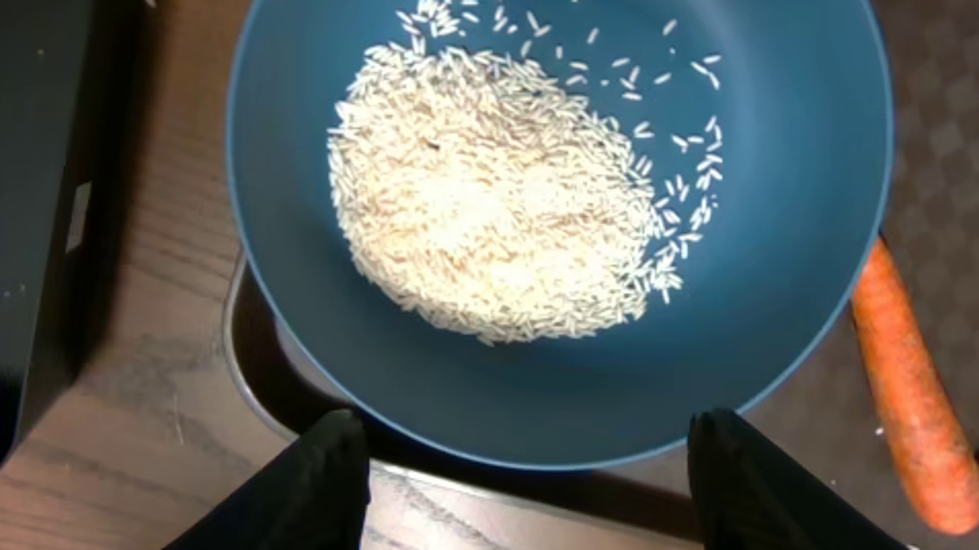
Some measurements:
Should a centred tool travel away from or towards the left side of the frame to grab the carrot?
away from
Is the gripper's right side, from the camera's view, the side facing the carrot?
yes
